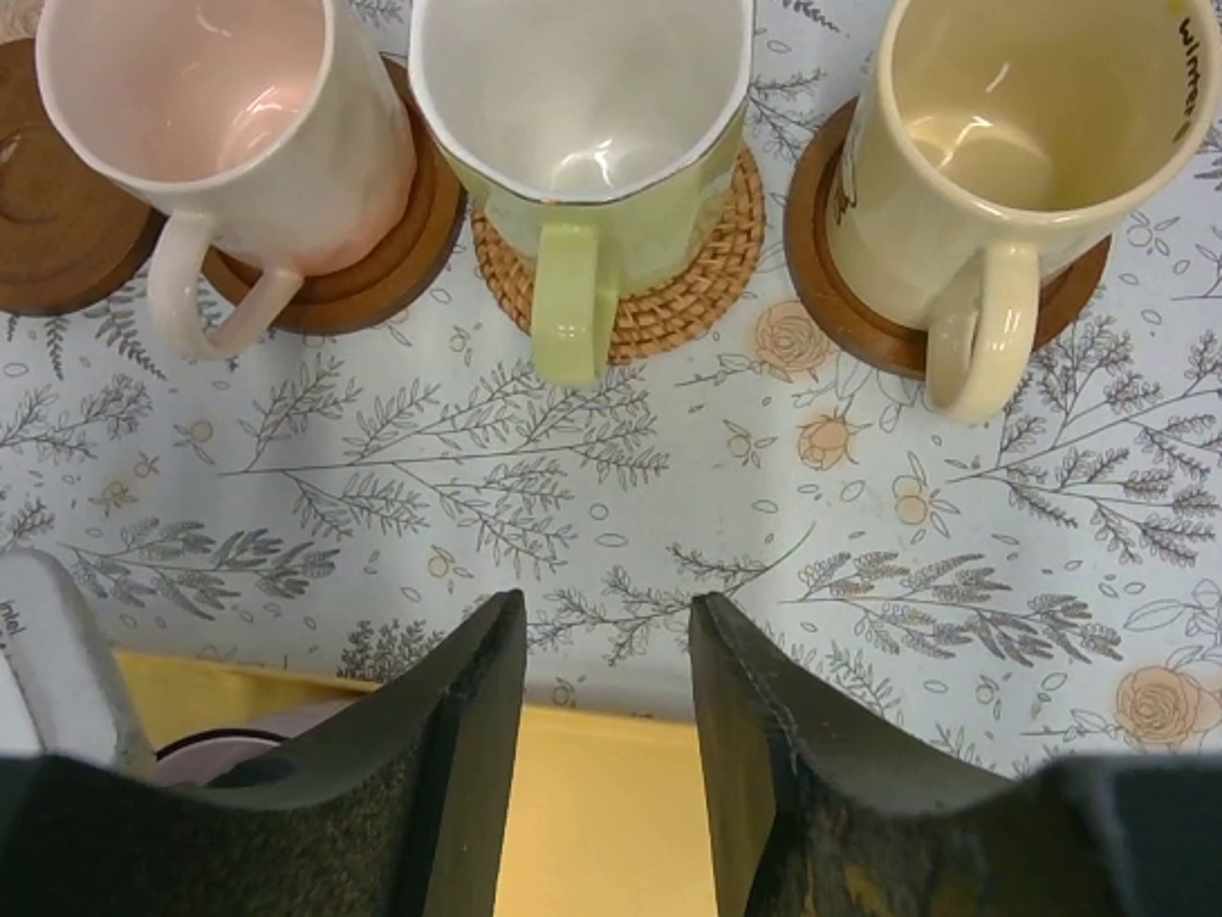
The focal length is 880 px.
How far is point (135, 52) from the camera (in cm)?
26.9
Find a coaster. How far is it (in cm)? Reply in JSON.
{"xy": [895, 348], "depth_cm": 30.1}
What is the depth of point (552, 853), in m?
0.306
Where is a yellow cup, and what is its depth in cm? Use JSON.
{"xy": [581, 86], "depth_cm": 28.4}
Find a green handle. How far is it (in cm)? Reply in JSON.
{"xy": [575, 292], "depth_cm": 21.4}
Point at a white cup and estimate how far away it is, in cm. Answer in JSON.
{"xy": [216, 81], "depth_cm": 30.4}
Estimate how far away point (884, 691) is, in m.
0.302
